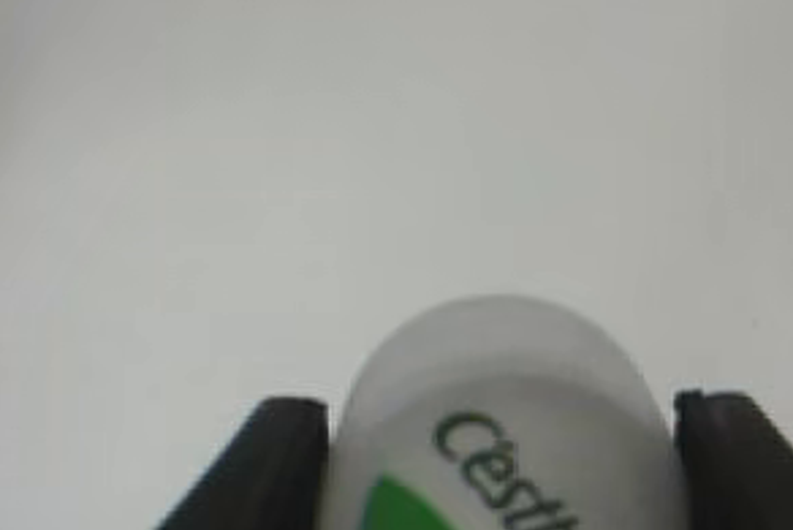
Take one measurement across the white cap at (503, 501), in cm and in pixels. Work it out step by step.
Physical size ≈ 2.8 cm
Edge pixels: (324, 501), (685, 501)
Apparent size = 685 − 324 = 361 px
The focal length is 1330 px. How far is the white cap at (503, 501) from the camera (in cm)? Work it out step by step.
Depth = focal length × physical size / apparent size = 1330 × 2.8 / 361 = 10.3 cm
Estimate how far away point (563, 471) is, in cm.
10.0
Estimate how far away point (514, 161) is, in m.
0.265
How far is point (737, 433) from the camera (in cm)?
10.7
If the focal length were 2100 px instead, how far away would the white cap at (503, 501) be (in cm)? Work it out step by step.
Depth = focal length × physical size / apparent size = 2100 × 2.8 / 361 = 16.3 cm
